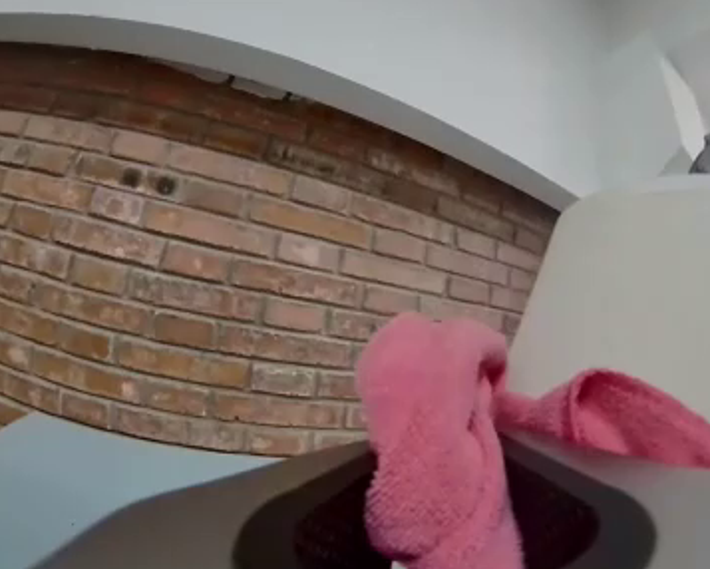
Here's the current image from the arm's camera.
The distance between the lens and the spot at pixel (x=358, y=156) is 59.7 centimeters.
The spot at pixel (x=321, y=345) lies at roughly 56.2 centimeters from the camera.
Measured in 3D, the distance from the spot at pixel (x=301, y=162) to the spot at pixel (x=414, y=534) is 60.0 centimeters.
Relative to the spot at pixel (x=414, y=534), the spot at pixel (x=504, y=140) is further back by 47.1 centimeters.
